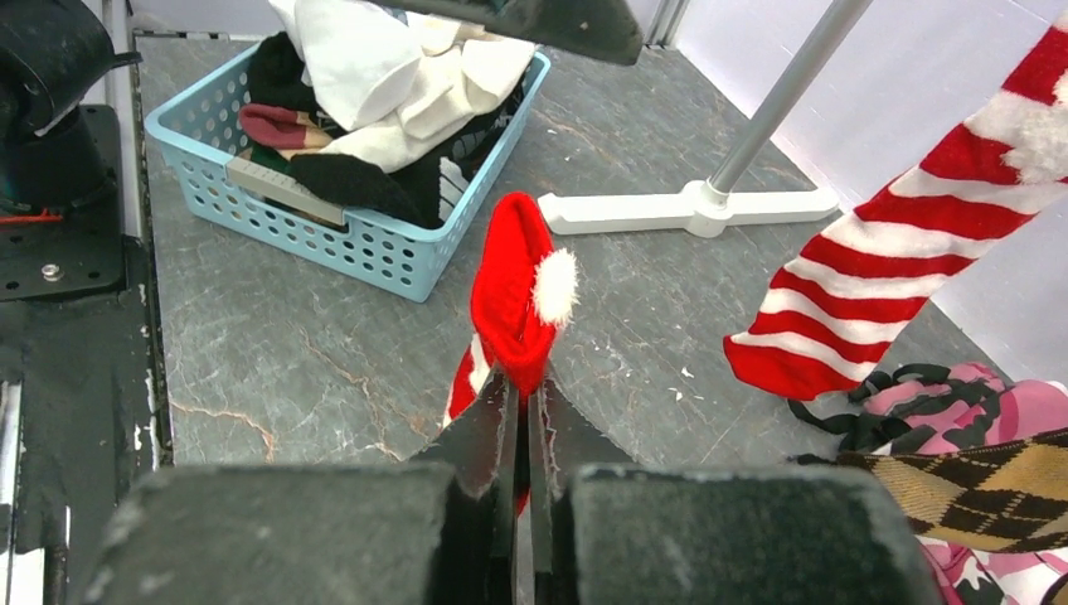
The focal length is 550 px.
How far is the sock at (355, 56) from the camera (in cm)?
38.3
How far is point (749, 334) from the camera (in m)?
0.28
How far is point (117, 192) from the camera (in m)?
0.39
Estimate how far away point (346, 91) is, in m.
0.37
